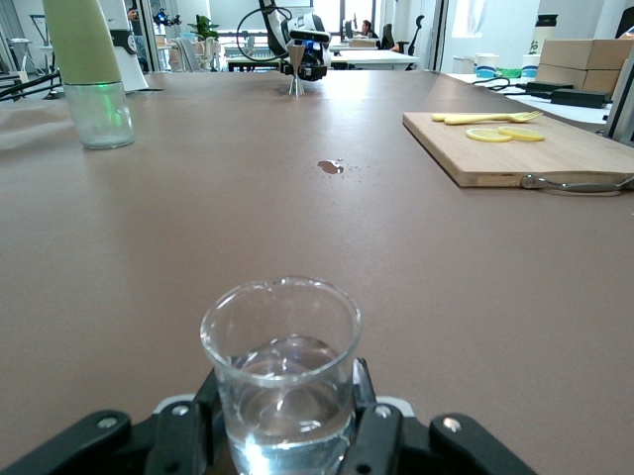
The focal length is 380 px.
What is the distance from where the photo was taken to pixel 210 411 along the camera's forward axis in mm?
123

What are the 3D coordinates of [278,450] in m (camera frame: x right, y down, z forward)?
(-0.013, 0.068, 0.122)

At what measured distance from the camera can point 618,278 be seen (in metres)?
0.241

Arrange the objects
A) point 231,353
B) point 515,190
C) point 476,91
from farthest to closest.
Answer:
1. point 476,91
2. point 515,190
3. point 231,353

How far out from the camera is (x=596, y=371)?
0.173 m

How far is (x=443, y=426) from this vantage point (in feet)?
0.352

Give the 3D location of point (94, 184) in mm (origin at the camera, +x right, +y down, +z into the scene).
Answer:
(-233, -57, 395)

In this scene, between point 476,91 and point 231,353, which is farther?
point 476,91

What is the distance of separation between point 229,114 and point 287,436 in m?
0.714

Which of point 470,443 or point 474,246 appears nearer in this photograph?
point 470,443

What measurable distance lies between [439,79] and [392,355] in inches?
51.79

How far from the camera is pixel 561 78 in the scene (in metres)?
1.028

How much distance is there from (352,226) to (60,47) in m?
0.438

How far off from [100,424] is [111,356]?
86mm

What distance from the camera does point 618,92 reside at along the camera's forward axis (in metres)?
0.519

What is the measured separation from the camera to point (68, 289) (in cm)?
23.0

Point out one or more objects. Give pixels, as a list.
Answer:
- tiny clear glass tumbler [281,372]

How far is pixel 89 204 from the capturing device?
349mm
